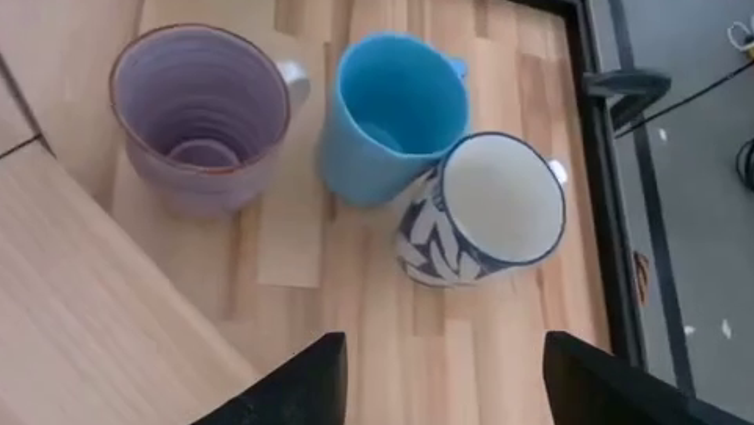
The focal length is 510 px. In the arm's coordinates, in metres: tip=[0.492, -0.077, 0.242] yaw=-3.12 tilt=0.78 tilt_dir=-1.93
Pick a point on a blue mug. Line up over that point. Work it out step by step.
Blue mug: pixel (395, 110)
Going straight down, the gripper lands at: (286, 417)
Offset right in the picture ~ 0.054 m
Offset up in the picture ~ 0.214 m
Picture right, in the arm's axes = (cos(yaw), sin(yaw)) = (cos(-3.12), sin(-3.12)) = (-1.000, -0.022)
Picture up, in the arm's axes = (-sin(yaw), cos(yaw)) = (0.022, -1.000)
Move = offset right * picture right + offset up * picture up = 0.054 * (-1.000, -0.022) + 0.214 * (0.022, -1.000) = (-0.049, -0.215) m
Target = tip + move = (0.492, -0.077) + (-0.049, -0.215) = (0.443, -0.292) m
Distance to move = sqrt((-0.049)**2 + (-0.215)**2) = 0.221 m
Lined up before the move (within 0.02 m)? 0.221 >= 0.02, so no
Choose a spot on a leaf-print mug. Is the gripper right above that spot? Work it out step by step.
Leaf-print mug: pixel (483, 206)
Going straight down, the gripper lands at: (286, 417)
Offset right in the picture ~ 0.087 m
Offset up in the picture ~ 0.113 m
Picture right, in the arm's axes = (cos(yaw), sin(yaw)) = (cos(-3.12), sin(-3.12)) = (-1.000, -0.022)
Picture up, in the arm's axes = (-sin(yaw), cos(yaw)) = (0.022, -1.000)
Move = offset right * picture right + offset up * picture up = 0.087 * (-1.000, -0.022) + 0.113 * (0.022, -1.000) = (-0.085, -0.115) m
Target = tip + move = (0.492, -0.077) + (-0.085, -0.115) = (0.407, -0.192) m
Distance to move = sqrt((-0.085)**2 + (-0.115)**2) = 0.143 m
Lined up (within 0.02 m)? 0.143 >= 0.02, so no
